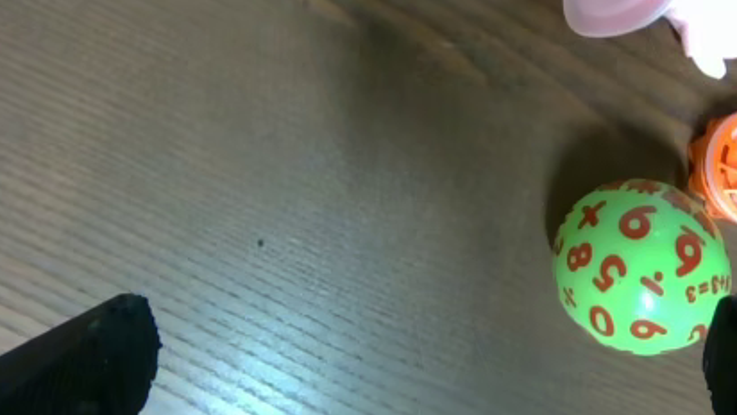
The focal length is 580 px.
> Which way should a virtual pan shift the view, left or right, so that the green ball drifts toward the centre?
right
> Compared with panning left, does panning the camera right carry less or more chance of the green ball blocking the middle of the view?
more
